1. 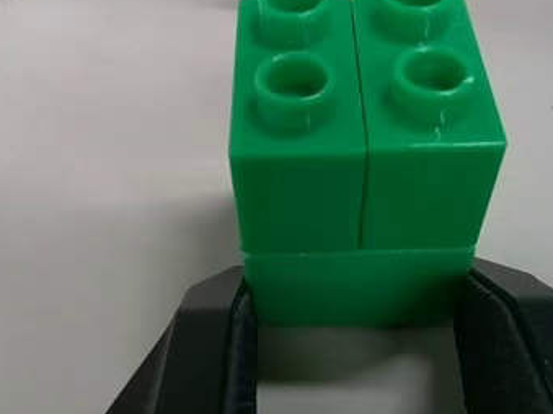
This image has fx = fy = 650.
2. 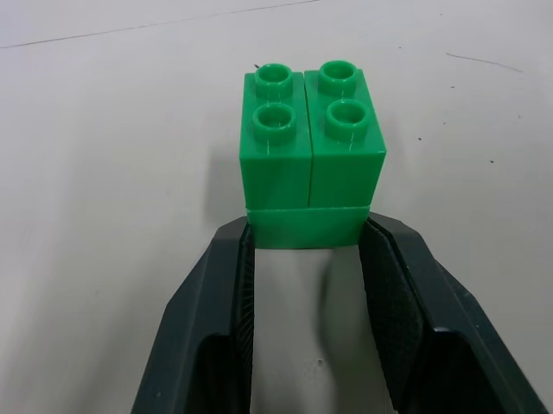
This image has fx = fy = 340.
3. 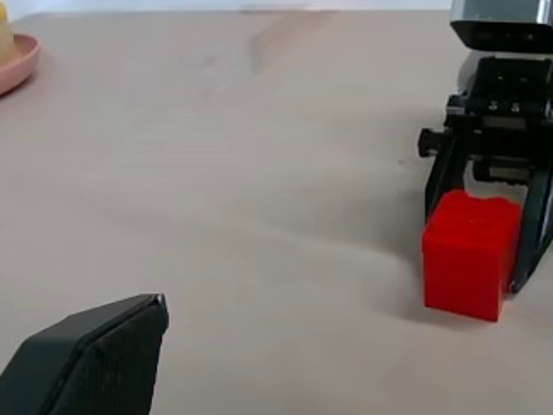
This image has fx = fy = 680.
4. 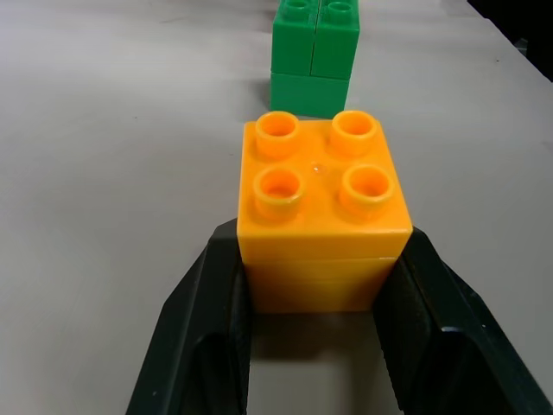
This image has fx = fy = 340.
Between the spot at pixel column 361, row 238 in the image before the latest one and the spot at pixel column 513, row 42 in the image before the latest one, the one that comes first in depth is the spot at pixel column 513, row 42 in the image before the latest one.
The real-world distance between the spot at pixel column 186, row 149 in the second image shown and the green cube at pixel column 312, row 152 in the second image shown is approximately 69 millimetres.
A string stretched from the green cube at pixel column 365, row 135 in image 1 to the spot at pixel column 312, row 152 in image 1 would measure 7 millimetres.
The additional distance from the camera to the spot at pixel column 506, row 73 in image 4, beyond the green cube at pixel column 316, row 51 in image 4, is 54 millimetres.
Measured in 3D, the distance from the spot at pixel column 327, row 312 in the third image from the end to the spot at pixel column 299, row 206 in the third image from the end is 29 millimetres.
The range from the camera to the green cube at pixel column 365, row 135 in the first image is 77 millimetres.
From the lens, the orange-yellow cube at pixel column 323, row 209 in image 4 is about 66 millimetres away.
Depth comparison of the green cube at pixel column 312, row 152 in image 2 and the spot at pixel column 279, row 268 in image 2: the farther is the spot at pixel column 279, row 268 in image 2.
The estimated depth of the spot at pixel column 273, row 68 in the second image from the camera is 90 millimetres.
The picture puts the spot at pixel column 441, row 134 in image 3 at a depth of 313 millimetres.
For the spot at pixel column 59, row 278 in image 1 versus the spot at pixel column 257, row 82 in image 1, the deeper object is the spot at pixel column 59, row 278 in image 1.
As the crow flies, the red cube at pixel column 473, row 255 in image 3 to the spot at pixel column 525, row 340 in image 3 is 39 millimetres.
